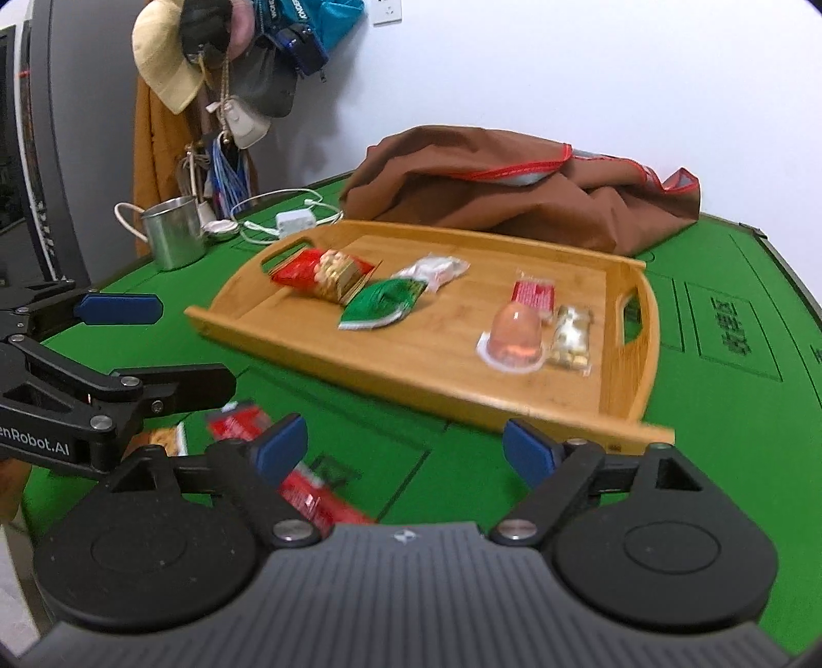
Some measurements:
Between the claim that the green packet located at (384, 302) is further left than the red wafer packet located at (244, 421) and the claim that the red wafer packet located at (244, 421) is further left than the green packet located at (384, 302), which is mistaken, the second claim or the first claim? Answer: the first claim
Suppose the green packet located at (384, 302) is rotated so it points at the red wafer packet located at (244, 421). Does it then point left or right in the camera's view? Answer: left
